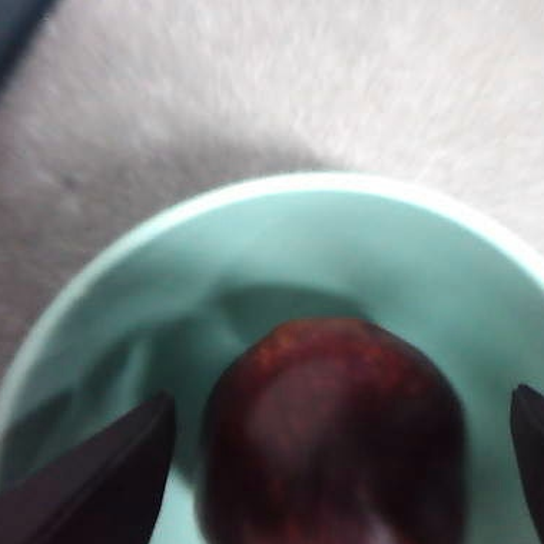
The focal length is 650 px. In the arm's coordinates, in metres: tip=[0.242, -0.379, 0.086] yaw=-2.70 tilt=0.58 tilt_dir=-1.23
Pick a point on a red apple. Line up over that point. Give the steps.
Red apple: at (329, 490)
Spot straight below the gripper: (351, 407)
Error right in the image: about -0.005 m
Error up in the image: about -0.012 m
Image right, in the arm's axes = (cos(yaw), sin(yaw)) = (cos(-2.70), sin(-2.70)) = (-0.904, -0.427)
Image up, in the arm's axes = (-sin(yaw), cos(yaw)) = (0.427, -0.904)
Move = error right * image right + error up * image up = -0.005 * (-0.904, -0.427) + (-0.012) * (0.427, -0.904) = (-0.001, 0.013) m
New position = tip + move = (0.242, -0.379) + (-0.001, 0.013) = (0.241, -0.366) m
Distance to move = sqrt((-0.001)^2 + 0.013^2) = 0.013 m
Lined up before the move (within 0.02 m)? 0.013 < 0.02, so yes
